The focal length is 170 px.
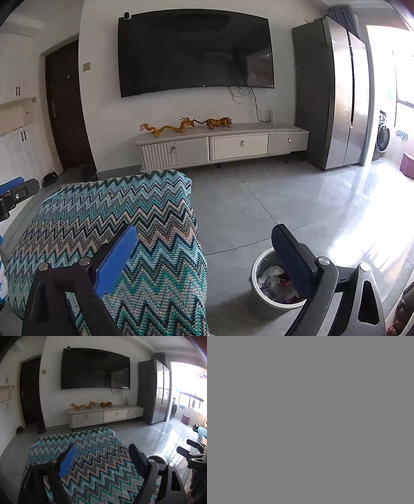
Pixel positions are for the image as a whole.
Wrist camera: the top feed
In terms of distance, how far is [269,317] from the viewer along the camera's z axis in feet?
1.409

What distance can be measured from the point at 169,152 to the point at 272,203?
3.049 feet

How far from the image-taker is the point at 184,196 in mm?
503

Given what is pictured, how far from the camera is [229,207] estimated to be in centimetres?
116.6

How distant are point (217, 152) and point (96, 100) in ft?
4.368

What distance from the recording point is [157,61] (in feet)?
4.228

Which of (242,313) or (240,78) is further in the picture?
(240,78)

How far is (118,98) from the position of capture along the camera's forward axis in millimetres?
1385

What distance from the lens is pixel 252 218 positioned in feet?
3.399

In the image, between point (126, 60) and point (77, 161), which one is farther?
point (77, 161)

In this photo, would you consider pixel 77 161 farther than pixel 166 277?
Yes

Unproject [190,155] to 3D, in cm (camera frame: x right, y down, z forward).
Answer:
(-13.9, -11.6, 149.4)

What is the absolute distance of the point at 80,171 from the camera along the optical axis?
74.42 inches

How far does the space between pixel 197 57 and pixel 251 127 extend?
869 millimetres

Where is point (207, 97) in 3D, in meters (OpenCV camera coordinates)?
(0.003, -0.704, 1.582)

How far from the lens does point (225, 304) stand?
0.538 m

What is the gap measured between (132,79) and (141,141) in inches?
23.85
